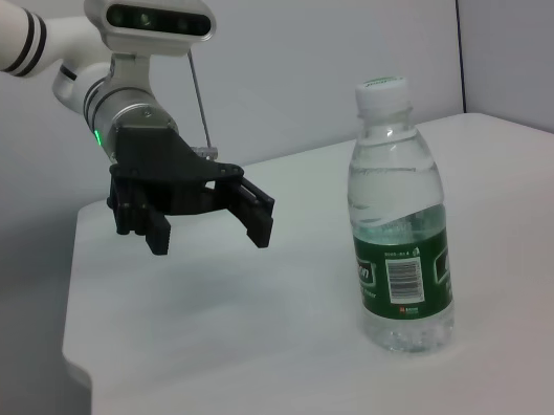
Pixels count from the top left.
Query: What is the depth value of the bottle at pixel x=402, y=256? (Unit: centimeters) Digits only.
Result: 39.6
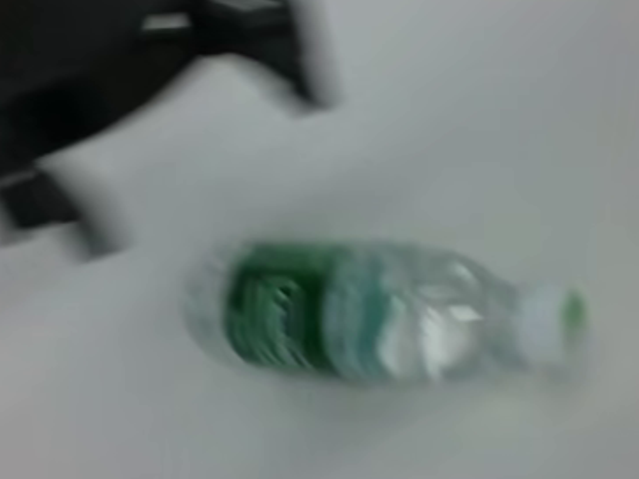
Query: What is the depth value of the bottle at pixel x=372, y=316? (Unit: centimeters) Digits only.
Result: 42.8
